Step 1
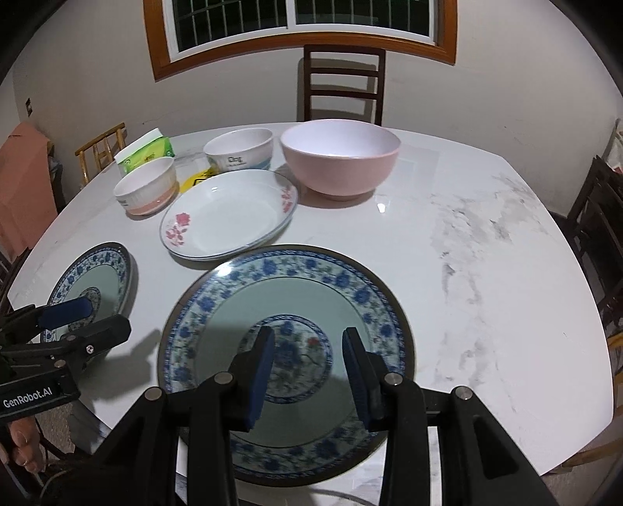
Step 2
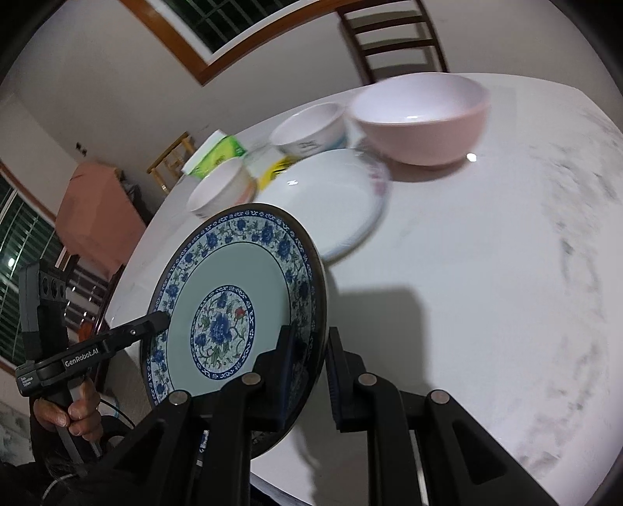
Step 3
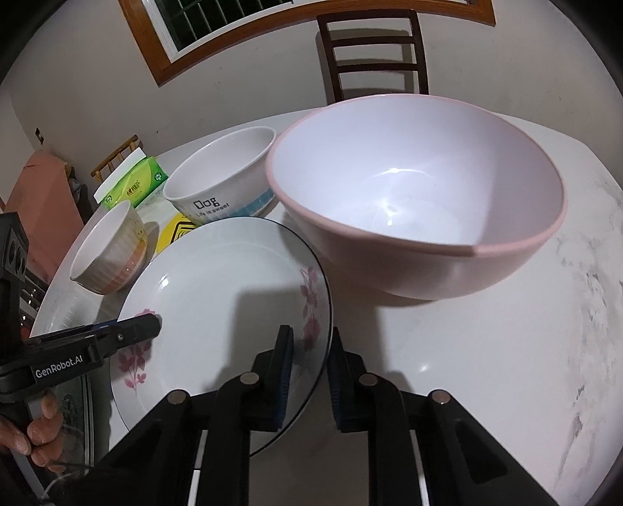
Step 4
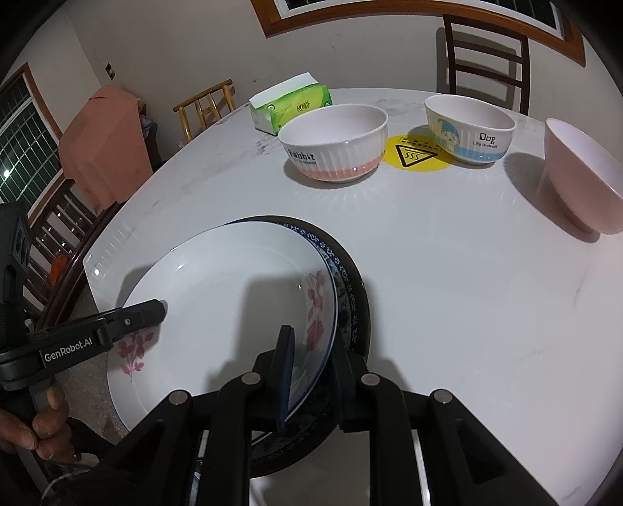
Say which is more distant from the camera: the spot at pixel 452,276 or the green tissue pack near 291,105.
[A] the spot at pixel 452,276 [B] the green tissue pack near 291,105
[B]
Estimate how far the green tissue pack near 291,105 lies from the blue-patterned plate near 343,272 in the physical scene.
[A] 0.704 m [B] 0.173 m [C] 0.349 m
[C]
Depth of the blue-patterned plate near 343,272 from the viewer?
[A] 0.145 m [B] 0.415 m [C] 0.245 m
[A]
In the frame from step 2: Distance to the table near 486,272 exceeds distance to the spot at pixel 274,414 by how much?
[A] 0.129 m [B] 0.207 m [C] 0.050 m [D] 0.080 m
[D]
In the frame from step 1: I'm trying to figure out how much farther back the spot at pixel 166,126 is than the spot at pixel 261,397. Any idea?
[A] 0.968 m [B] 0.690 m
[A]
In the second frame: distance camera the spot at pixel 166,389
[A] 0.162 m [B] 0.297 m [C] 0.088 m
[A]
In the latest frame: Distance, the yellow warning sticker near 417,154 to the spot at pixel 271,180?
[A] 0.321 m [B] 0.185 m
[B]
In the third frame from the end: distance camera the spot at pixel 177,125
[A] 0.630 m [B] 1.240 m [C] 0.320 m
[B]
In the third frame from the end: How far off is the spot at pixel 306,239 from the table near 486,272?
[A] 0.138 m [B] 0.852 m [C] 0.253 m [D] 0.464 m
[A]
